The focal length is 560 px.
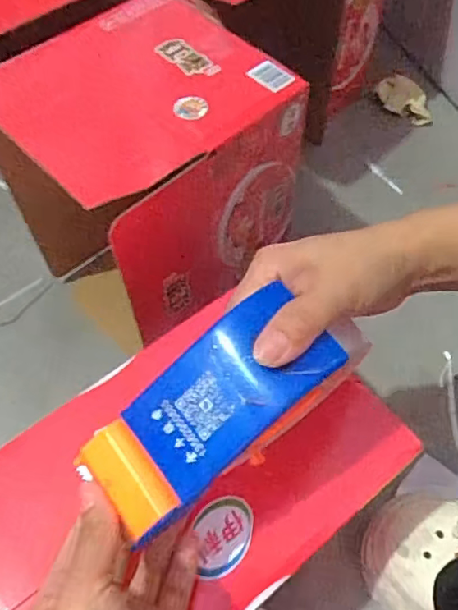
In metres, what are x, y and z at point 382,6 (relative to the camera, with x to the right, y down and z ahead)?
(0.194, -0.378, 0.690)

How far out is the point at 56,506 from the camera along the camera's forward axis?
0.38 m

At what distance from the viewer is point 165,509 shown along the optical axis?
0.28m

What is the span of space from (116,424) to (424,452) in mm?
385

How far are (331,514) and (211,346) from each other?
0.16m

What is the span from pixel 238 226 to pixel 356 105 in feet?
1.32

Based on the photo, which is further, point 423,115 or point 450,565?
point 423,115

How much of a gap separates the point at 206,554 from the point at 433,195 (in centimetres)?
59.0

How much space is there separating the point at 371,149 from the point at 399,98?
0.294ft

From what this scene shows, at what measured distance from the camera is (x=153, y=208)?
16.06 inches

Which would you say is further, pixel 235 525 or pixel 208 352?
pixel 235 525

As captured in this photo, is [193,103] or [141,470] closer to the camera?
[141,470]

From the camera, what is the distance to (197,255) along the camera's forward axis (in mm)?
505

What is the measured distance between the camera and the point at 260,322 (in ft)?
0.97

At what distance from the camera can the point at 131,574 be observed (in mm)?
317

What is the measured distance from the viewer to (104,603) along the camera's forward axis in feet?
0.82

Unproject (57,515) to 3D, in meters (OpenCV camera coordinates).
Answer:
(-0.112, 0.137, 0.372)

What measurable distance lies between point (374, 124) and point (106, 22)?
0.46 metres

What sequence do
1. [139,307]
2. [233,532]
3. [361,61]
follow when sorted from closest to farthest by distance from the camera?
[233,532]
[139,307]
[361,61]

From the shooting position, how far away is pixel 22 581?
34.5 cm

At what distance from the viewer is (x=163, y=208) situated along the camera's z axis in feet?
1.36

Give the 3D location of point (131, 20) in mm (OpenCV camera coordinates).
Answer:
(-85, -247, 482)

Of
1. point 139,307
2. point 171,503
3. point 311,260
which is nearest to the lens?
point 171,503
